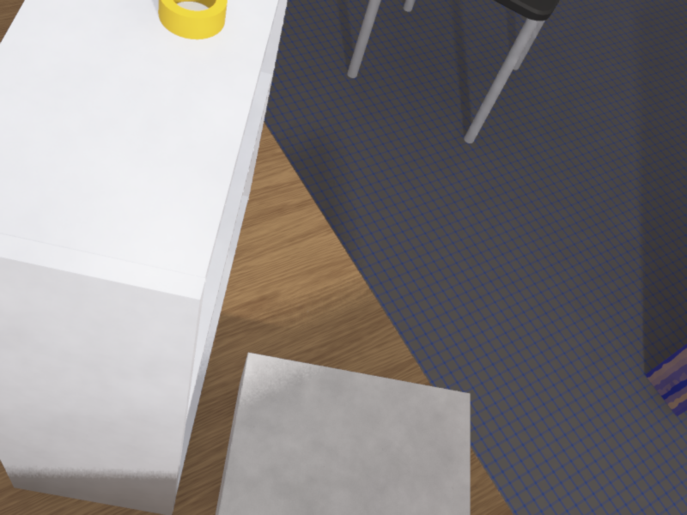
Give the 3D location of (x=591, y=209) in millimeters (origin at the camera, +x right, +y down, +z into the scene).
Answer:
(680, -133, 2077)

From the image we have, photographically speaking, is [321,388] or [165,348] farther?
[321,388]

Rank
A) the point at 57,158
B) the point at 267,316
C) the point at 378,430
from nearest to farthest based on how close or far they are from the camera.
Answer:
the point at 57,158 < the point at 378,430 < the point at 267,316

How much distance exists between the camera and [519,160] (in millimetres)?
2118

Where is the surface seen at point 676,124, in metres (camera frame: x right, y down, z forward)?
(1.035, -0.413, 2.354)

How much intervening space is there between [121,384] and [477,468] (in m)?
0.526

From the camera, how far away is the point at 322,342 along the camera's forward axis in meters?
0.964

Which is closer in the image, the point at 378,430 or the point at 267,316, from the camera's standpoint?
the point at 378,430

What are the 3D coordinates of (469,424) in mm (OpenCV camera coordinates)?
(142, 188, 852)

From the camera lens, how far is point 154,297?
426 millimetres

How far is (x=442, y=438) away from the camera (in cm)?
83.6

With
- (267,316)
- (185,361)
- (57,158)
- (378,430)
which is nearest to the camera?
(57,158)

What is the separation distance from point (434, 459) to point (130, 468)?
32.1cm

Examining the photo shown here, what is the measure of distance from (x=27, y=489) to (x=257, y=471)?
0.806 feet

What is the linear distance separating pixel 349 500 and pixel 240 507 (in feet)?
0.366

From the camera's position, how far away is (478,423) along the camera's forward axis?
165.1cm

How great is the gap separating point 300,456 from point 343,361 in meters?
0.188

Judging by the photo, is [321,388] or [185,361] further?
[321,388]

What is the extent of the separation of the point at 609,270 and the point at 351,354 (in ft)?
4.000

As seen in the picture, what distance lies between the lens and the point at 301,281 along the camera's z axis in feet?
3.297

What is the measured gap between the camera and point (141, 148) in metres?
0.470

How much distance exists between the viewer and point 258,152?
3.636ft

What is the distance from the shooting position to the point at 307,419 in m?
0.813
